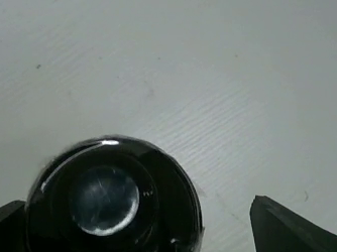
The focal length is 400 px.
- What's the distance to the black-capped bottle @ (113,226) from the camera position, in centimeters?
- 9 centimeters
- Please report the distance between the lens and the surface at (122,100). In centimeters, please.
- 25 centimeters
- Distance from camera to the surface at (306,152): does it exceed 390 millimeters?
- no
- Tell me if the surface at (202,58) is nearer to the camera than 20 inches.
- yes
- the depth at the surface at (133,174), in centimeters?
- 9 centimeters
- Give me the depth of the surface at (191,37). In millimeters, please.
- 271 millimeters
